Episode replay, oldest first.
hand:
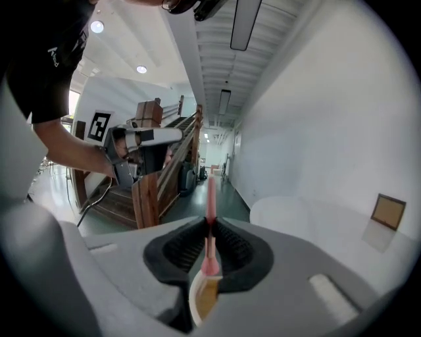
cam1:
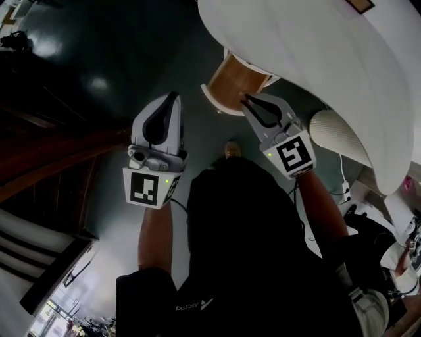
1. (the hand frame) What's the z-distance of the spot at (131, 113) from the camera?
1.94m.
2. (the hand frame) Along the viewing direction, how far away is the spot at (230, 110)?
3.33m.
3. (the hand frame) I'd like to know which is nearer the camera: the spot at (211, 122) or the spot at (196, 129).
The spot at (196, 129).
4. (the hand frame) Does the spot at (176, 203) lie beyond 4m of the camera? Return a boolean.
False
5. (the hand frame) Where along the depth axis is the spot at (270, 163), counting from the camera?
1.25m.
